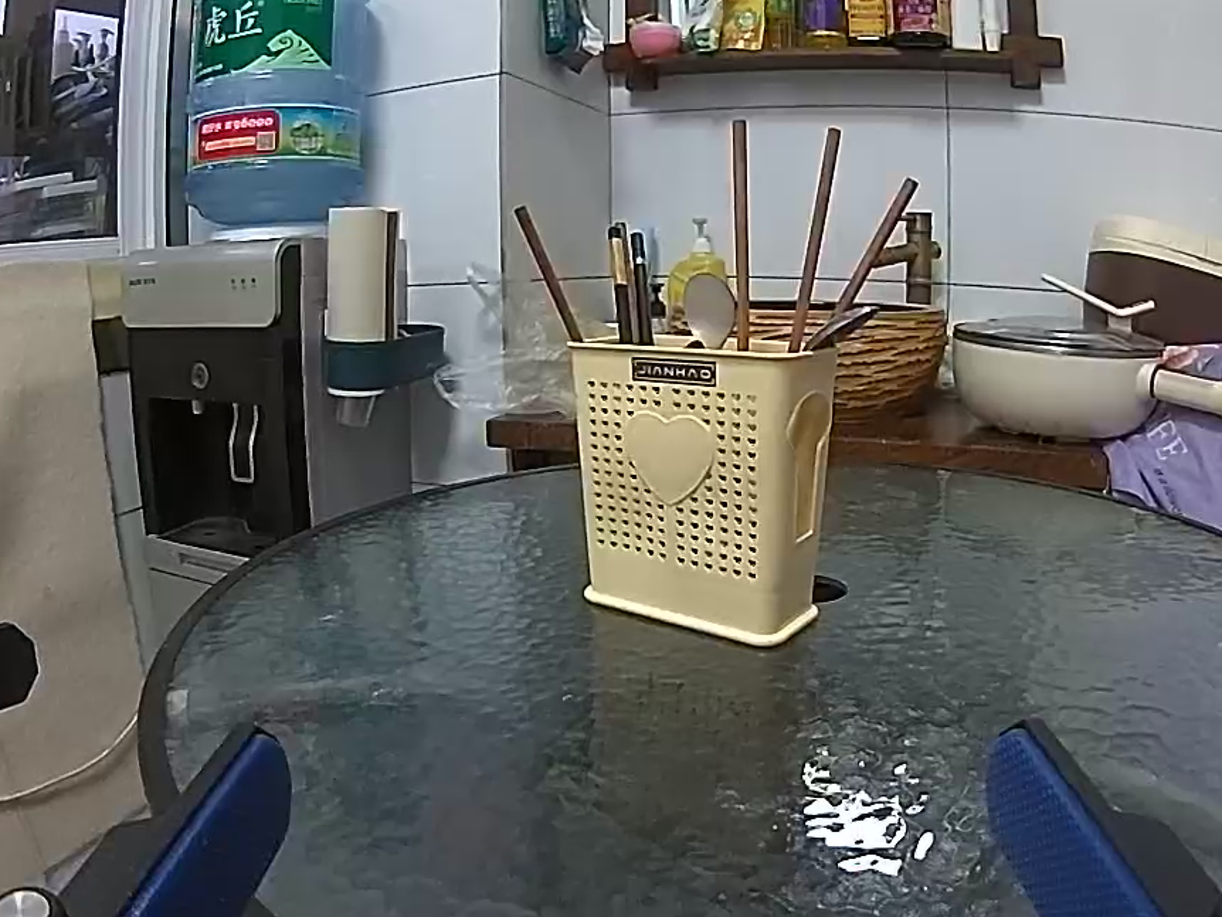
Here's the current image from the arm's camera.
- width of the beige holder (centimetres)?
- about 13.7 centimetres
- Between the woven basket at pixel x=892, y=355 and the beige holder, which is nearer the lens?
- the beige holder
